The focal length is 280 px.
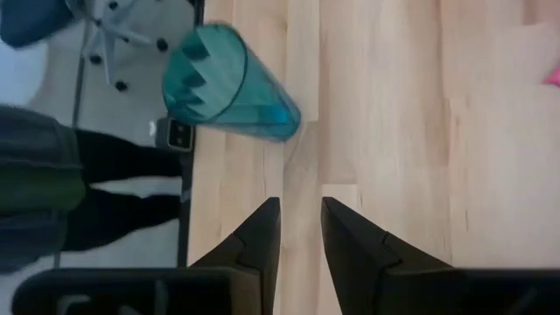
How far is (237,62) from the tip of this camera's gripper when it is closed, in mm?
186

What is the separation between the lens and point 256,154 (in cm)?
38.0

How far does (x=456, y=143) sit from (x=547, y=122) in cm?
7.4

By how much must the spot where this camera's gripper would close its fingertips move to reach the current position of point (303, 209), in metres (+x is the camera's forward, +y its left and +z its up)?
(0.234, -0.020, -0.040)

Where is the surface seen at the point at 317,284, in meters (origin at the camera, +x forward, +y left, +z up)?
(0.324, -0.045, -0.142)

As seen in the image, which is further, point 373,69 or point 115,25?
point 115,25

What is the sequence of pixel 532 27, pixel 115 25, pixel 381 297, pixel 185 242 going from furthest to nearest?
pixel 115 25 → pixel 185 242 → pixel 532 27 → pixel 381 297

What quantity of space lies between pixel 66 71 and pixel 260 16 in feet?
8.171

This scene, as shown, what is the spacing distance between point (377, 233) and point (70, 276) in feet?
0.220

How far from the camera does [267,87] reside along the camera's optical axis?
26.3cm

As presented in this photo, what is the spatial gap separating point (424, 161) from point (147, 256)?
157.8cm

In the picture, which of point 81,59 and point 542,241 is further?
point 81,59

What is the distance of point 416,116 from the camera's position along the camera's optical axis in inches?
11.99

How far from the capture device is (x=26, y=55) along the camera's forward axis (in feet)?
7.311

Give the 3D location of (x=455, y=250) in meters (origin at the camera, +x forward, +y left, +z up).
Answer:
(0.273, -0.173, -0.087)

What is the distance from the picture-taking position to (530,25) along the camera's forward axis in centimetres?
27.3

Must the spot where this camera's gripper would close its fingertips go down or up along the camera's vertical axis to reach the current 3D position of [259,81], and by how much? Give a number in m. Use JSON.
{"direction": "up", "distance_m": 0.087}

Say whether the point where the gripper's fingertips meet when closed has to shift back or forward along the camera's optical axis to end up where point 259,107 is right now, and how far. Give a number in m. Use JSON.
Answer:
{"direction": "forward", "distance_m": 0.149}

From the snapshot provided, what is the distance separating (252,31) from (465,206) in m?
0.348

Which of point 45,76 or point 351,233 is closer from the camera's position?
point 351,233

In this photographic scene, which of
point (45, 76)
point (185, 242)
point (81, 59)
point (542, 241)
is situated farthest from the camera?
point (45, 76)

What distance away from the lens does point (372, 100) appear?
1.071 feet

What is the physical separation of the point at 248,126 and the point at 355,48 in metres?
0.175

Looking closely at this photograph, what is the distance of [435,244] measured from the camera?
0.281 m

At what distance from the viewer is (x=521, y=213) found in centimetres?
25.7

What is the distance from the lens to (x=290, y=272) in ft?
1.112

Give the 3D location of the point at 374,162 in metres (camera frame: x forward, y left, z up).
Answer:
(0.316, -0.107, -0.002)
